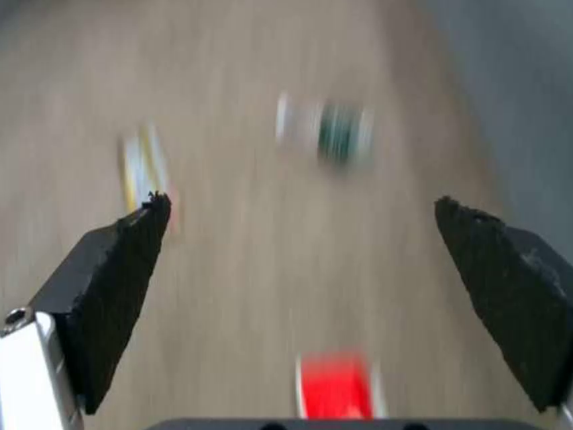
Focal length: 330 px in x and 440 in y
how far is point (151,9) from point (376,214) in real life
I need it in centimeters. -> 70.9 cm
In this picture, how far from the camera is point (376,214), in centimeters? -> 48.0 cm
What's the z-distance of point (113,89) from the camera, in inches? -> 25.6 in
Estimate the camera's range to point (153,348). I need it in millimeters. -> 388 mm
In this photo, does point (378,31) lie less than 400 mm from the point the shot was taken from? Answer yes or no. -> No
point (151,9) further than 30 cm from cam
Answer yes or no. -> Yes
